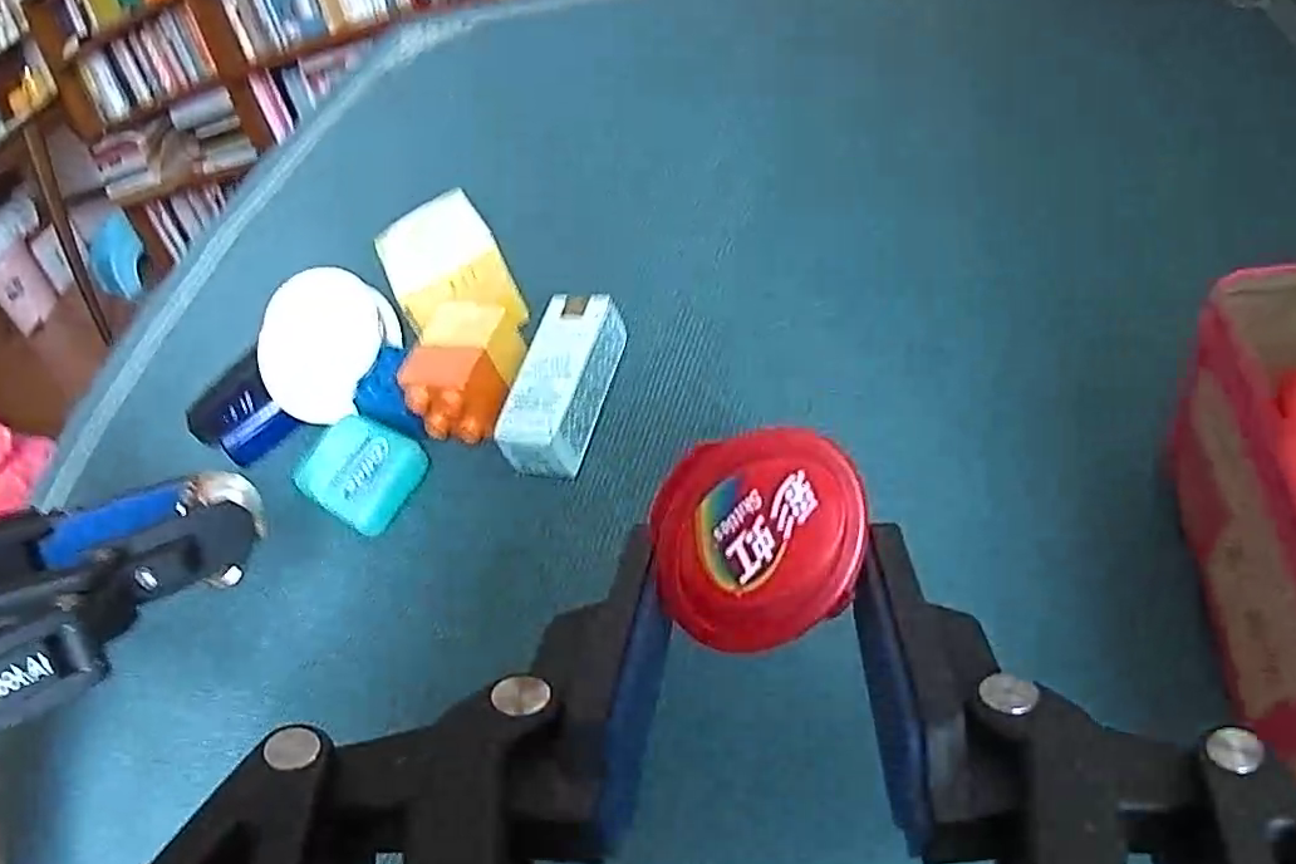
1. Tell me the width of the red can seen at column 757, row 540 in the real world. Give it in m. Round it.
I'd put it at 0.03 m.
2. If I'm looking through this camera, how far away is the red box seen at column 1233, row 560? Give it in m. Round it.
Roughly 0.15 m.
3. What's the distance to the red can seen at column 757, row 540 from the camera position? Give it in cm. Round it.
Maybe 10 cm.
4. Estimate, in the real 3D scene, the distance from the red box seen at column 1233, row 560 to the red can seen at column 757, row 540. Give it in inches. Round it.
That's roughly 5 in.
